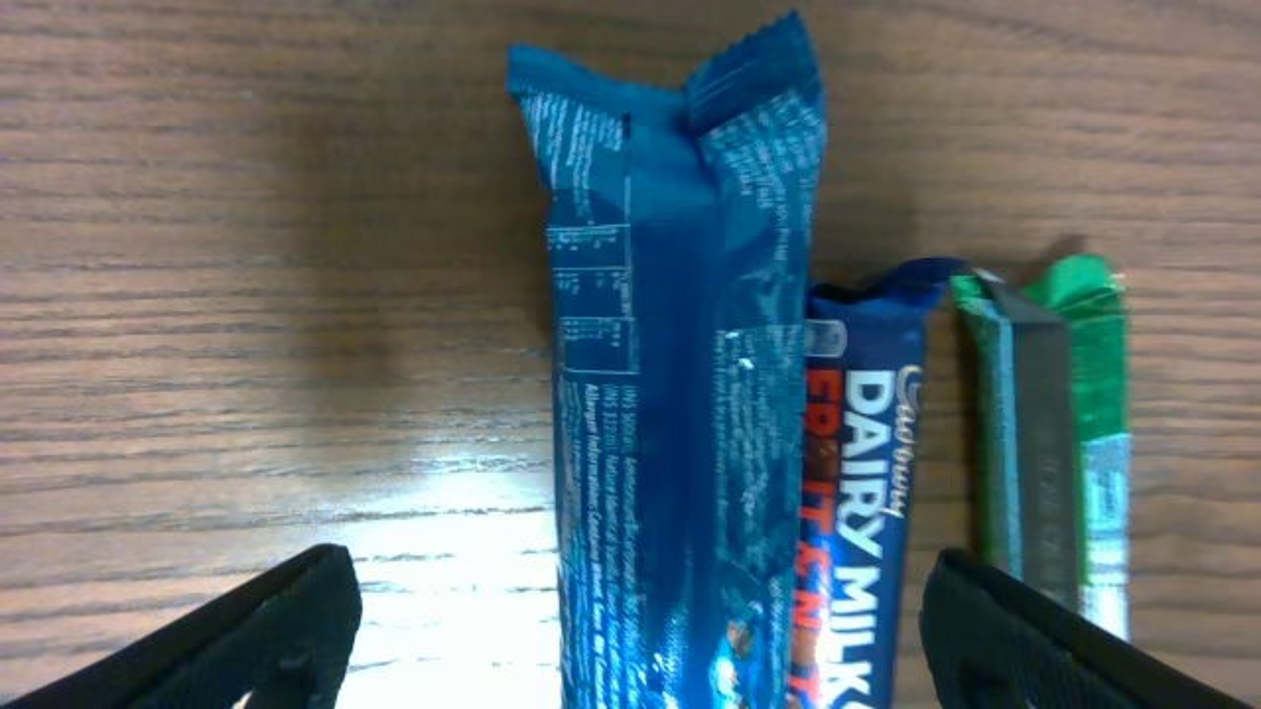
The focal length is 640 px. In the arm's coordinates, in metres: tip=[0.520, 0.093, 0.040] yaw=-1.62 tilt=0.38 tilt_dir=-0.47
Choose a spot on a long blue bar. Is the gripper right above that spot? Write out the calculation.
Long blue bar: pixel (670, 394)
Spot straight below the gripper: (622, 564)
Error right in the image ≈ 0.007 m
Error up in the image ≈ 0.027 m
Image right, in the arm's axes = (cos(yaw), sin(yaw)) = (cos(-1.62), sin(-1.62)) = (-0.049, -0.999)
Image up, in the arm's axes = (-sin(yaw), cos(yaw)) = (0.999, -0.049)
Move = error right × image right + error up × image up = 0.007 × (-0.049, -0.999) + 0.027 × (0.999, -0.049) = (0.027, -0.008) m
New position = tip + move = (0.520, 0.093) + (0.027, -0.008) = (0.547, 0.085) m
Length of the move = √(0.027² + (-0.008)²) = 0.028 m
Lined up (within 0.02 m)? 0.028 ≥ 0.02, so no
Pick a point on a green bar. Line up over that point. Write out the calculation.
Green bar: pixel (1055, 453)
Spot straight below the gripper: (622, 564)
Error right in the image ≈ 0.097 m
Error up in the image ≈ 0.009 m
Image right, in the arm's axes = (cos(yaw), sin(yaw)) = (cos(-1.62), sin(-1.62)) = (-0.049, -0.999)
Image up, in the arm's axes = (-sin(yaw), cos(yaw)) = (0.999, -0.049)
Move = error right × image right + error up × image up = 0.097 × (-0.049, -0.999) + 0.009 × (0.999, -0.049) = (0.004, -0.097) m
New position = tip + move = (0.520, 0.093) + (0.004, -0.097) = (0.524, -0.004) m
Length of the move = √(0.004² + (-0.097)²) = 0.097 m
Already lined up (within 0.02 m)? 0.097 ≥ 0.02, so no
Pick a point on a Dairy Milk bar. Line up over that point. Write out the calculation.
Dairy Milk bar: pixel (858, 532)
Spot straight below the gripper: (622, 564)
Error right in the image ≈ 0.051 m
Error up in the image ≈ -0.005 m (as if seen from straight overhead; perspective puts the point's pixel above the landing spot)
Image right, in the arm's axes = (cos(yaw), sin(yaw)) = (cos(-1.62), sin(-1.62)) = (-0.049, -0.999)
Image up, in the arm's axes = (-sin(yaw), cos(yaw)) = (0.999, -0.049)
Move = error right × image right + error up × image up = 0.051 × (-0.049, -0.999) + (-0.005) × (0.999, -0.049) = (-0.007, -0.051) m
New position = tip + move = (0.520, 0.093) + (-0.007, -0.051) = (0.513, 0.042) m
Length of the move = √((-0.007)² + (-0.051)²) = 0.051 m
Already lined up (within 0.02 m)? 0.051 ≥ 0.02, so no
